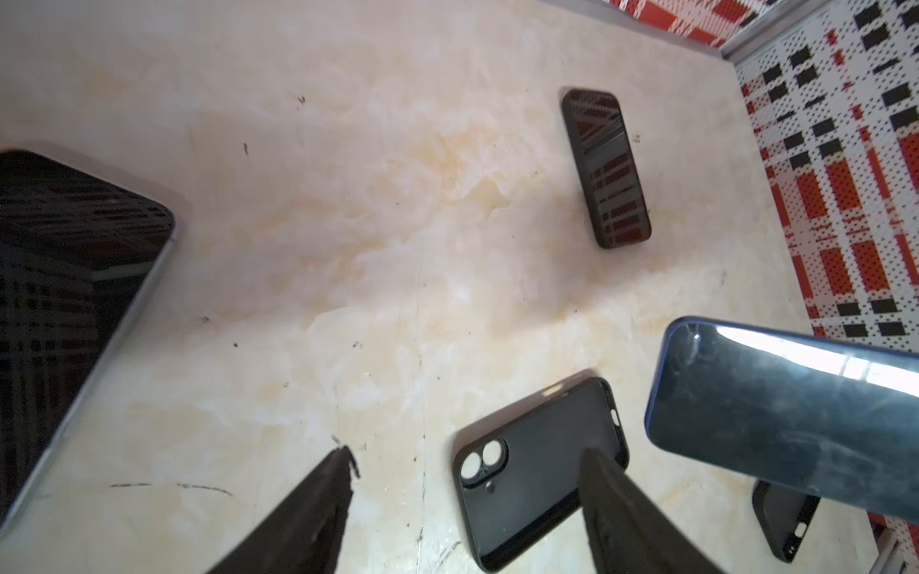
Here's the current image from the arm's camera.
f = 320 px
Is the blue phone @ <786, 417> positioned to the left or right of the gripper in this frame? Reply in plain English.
I'm going with right.

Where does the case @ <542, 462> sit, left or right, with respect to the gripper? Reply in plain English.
That's right.

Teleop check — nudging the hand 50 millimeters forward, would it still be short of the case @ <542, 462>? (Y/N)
Y

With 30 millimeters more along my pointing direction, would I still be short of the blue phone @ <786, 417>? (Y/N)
Y

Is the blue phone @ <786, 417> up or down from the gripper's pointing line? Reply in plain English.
It's down in the gripper's frame.

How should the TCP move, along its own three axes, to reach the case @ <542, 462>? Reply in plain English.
Shift 58 millimeters right, 131 millimeters down and 96 millimeters forward.

